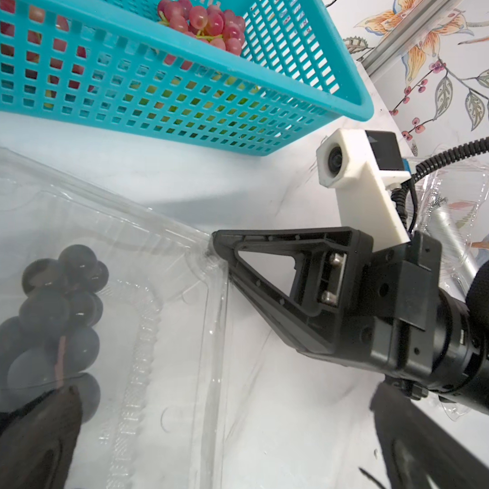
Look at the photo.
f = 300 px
can u tell if the teal basket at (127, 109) is left or right of gripper
left
How much up-down offset separates the teal basket from the TCP's approach line in the tool frame? Use m. No need to be exact.
up 0.07 meters
If the hand keeps moving straight where it points, how far until the fingertips are level with the teal basket? Use m. No need to be exact.
0.16 meters
